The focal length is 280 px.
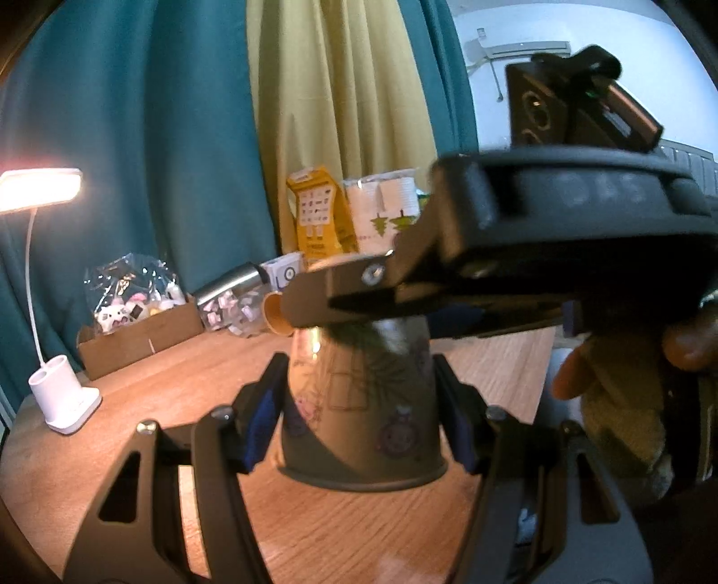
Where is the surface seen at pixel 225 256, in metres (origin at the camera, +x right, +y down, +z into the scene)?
(-0.287, -0.079, 0.550)

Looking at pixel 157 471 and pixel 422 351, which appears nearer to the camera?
pixel 157 471

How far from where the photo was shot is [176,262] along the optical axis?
48.1cm

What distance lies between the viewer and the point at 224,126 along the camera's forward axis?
0.469m

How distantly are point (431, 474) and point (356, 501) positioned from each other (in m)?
0.100

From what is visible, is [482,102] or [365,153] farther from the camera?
[482,102]

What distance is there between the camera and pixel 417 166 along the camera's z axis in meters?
0.910

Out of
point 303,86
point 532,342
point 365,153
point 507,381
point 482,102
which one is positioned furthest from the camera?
point 482,102

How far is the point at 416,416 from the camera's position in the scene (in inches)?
3.48

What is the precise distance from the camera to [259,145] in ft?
1.907

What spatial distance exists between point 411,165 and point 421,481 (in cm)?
98.7

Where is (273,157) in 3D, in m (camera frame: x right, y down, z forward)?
(-0.202, -0.324, 0.582)

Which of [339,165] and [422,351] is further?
[339,165]

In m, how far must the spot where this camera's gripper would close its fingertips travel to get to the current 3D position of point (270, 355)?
0.259

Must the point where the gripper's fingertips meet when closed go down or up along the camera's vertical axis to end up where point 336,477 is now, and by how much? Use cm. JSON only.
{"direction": "down", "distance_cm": 2.8}

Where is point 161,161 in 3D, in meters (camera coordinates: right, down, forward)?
(-0.393, -0.262, 0.404)

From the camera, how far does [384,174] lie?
20.55 inches

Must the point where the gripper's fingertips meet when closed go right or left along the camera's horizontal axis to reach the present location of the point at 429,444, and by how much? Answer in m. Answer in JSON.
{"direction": "right", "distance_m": 0.026}

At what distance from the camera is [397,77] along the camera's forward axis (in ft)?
2.568

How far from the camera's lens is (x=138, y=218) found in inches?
16.66

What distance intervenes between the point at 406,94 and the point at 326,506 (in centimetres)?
113.8

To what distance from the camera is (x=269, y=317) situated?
16.45 inches

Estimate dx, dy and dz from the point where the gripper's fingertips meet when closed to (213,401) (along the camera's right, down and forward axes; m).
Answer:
(-0.161, 0.088, 0.131)

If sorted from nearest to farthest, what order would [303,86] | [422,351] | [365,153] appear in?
[422,351], [303,86], [365,153]

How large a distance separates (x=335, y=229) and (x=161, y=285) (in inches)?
15.25

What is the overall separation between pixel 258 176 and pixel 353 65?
49.8cm

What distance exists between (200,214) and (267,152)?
9.11 inches
